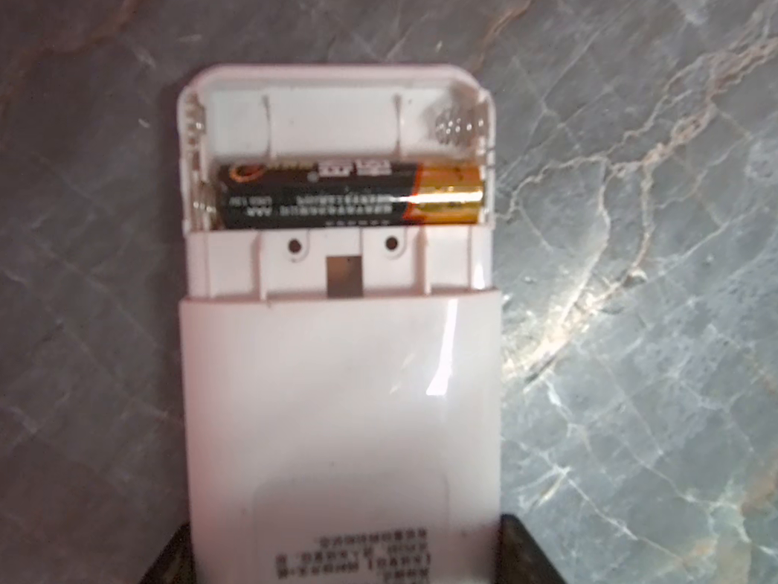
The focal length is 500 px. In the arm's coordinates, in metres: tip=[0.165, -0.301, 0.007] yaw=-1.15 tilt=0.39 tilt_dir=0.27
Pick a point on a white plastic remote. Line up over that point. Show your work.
White plastic remote: at (339, 406)
Going straight down, the gripper lands at: (342, 551)
Error right in the image: about -0.002 m
Error up in the image: about 0.030 m
Image right, in the arm's axes = (cos(yaw), sin(yaw)) = (cos(-1.15), sin(-1.15)) = (0.408, -0.913)
Image up, in the arm's axes = (-sin(yaw), cos(yaw)) = (0.913, 0.408)
Move = error right * image right + error up * image up = -0.002 * (0.408, -0.913) + 0.030 * (0.913, 0.408) = (0.027, 0.014) m
New position = tip + move = (0.165, -0.301) + (0.027, 0.014) = (0.192, -0.287) m
Length of the move = sqrt(0.027^2 + 0.014^2) = 0.030 m
Lined up before moving (within 0.02 m)? 0.030 >= 0.02, so no
